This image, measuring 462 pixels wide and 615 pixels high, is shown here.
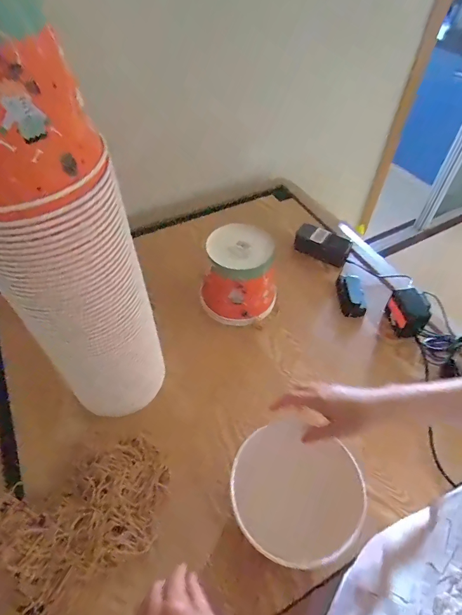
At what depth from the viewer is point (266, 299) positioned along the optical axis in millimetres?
748

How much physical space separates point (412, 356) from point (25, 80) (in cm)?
72.6

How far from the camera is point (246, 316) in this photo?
0.747 meters

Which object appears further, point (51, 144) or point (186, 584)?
point (186, 584)

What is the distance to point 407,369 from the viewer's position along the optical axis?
71.2 cm

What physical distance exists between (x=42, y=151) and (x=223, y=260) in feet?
1.325

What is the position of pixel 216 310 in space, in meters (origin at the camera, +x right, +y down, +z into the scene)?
(-0.029, 0.006, 0.755)

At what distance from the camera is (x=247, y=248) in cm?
69.5

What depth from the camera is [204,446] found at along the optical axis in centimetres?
61.8

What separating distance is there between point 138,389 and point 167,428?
82mm

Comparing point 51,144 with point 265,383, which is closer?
point 51,144

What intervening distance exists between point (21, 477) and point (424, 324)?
76.0 centimetres

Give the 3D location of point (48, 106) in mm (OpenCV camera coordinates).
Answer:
(-141, -156, 285)

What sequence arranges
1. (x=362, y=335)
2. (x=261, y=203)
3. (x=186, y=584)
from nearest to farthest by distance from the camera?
(x=186, y=584), (x=362, y=335), (x=261, y=203)

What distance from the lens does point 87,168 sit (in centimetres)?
33.6

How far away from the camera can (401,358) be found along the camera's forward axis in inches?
28.53

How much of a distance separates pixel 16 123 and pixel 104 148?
0.099 meters

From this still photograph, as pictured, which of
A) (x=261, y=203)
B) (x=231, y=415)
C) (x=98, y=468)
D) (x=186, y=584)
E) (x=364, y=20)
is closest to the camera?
(x=186, y=584)

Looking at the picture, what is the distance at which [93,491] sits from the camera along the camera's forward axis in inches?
20.70

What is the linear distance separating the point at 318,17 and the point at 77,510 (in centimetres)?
75.2

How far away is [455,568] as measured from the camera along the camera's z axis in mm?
263

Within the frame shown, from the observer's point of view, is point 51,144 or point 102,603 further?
point 102,603

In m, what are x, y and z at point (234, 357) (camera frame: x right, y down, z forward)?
(0.007, 0.097, 0.717)
